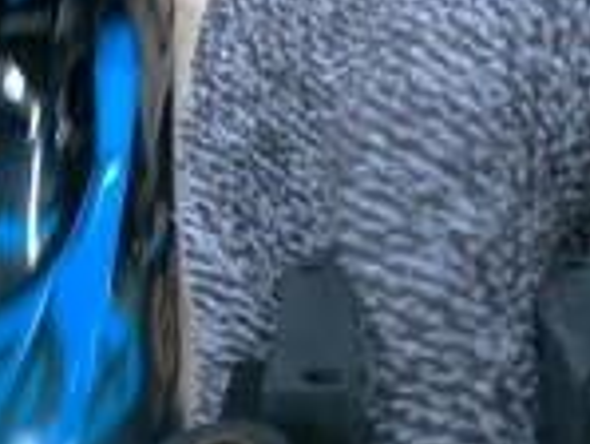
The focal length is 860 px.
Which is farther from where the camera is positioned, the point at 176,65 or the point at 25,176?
the point at 176,65

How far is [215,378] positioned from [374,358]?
2.5 centimetres

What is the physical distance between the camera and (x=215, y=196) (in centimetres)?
9.9

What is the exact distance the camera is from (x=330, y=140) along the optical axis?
90mm

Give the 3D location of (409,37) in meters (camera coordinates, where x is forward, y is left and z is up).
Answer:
(0.084, -0.011, 0.018)

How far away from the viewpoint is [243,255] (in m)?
0.095

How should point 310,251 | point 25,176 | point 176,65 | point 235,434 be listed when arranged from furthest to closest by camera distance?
point 176,65
point 25,176
point 310,251
point 235,434

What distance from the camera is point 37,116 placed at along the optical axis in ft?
0.543

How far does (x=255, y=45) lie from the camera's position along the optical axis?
102 millimetres

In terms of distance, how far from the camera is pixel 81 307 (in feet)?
0.490

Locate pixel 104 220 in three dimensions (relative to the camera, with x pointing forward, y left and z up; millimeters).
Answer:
(156, 33, 0)

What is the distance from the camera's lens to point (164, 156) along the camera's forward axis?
0.175 m

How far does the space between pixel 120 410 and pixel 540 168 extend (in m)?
0.091

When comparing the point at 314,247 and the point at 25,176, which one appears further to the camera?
the point at 25,176

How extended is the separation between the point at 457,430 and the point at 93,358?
8.9 cm

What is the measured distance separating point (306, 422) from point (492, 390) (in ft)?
0.061

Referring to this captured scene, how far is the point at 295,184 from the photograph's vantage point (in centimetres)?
9.4

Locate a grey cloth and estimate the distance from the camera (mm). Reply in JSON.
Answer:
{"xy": [516, 128], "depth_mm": 77}
